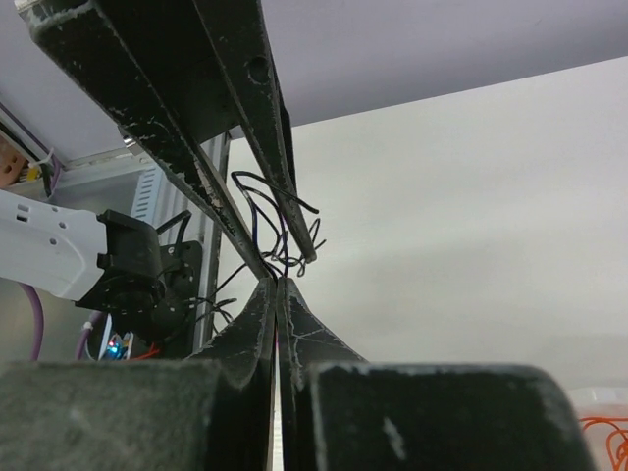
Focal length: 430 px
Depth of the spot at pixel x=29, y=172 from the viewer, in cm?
about 67.9 centimeters
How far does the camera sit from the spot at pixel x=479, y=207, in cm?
about 46.6 centimeters
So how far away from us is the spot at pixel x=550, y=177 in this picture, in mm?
about 468 millimeters
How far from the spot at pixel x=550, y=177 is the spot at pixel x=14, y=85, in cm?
about 69.2 centimeters
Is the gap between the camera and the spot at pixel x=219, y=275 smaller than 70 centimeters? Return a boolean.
true
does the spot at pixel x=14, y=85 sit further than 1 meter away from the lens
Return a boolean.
false
